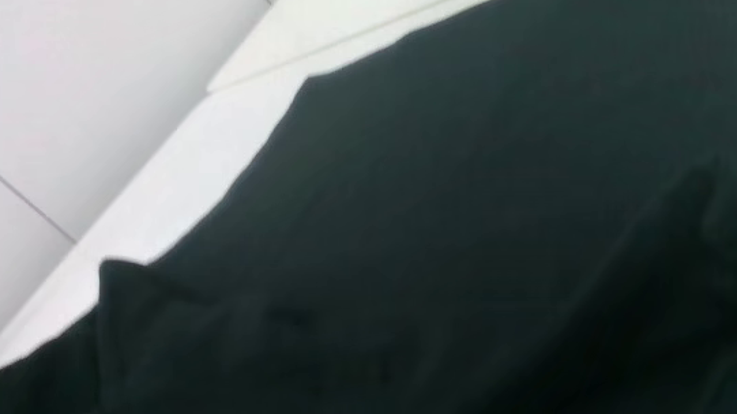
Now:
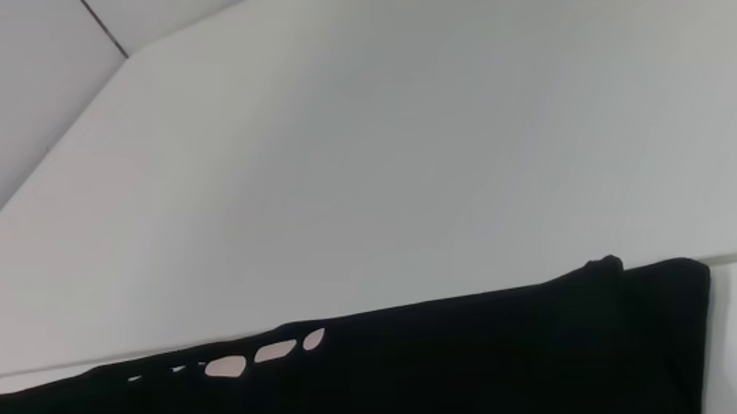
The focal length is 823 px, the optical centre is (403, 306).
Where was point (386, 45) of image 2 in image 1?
out of view
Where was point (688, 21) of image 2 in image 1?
out of view
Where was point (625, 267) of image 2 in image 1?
out of view
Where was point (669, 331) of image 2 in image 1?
out of view
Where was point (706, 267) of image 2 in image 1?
out of view
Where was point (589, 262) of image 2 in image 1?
out of view
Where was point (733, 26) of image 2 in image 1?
out of view
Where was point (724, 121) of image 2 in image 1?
out of view
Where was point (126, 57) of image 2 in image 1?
out of view
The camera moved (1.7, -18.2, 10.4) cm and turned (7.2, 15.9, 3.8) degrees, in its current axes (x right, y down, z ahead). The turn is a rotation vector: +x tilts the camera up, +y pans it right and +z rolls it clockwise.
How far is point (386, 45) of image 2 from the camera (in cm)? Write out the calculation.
Same point in image 1: out of view, so can't triangulate
Depth ≈ 70.7 cm
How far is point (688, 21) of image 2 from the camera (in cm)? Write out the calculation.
Same point in image 1: out of view, so can't triangulate
Depth ≈ 49.4 cm
